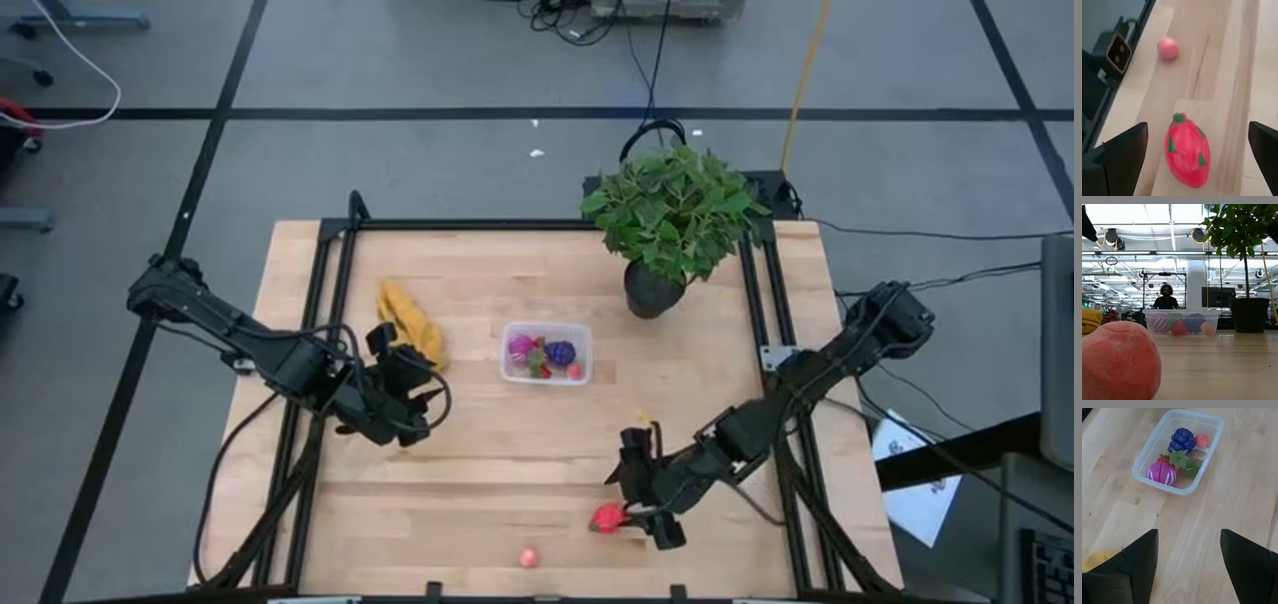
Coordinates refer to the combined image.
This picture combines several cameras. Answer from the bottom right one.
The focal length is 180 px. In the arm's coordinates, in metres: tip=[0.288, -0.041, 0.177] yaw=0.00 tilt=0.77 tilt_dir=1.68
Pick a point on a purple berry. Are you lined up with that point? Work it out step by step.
Purple berry: pixel (1182, 439)
Going straight down, the gripper lands at: (1194, 567)
Error right in the image ≈ -0.012 m
Error up in the image ≈ 0.221 m
Image right, in the arm's axes = (cos(yaw), sin(yaw)) = (cos(0.00), sin(0.00)) = (1.000, 0.000)
Image up, in the arm's axes = (-sin(yaw), cos(yaw)) = (0.000, 1.000)
Move = error right · image right + error up · image up = -0.012 · (1.000, 0.000) + 0.221 · (0.000, 1.000) = (-0.012, 0.221) m
New position = tip + move = (0.288, -0.041) + (-0.012, 0.221) = (0.276, 0.180) m
Distance to move = √((-0.012)² + 0.221²) = 0.221 m
Lined up (within 0.02 m)? 0.221 ≥ 0.02, so no
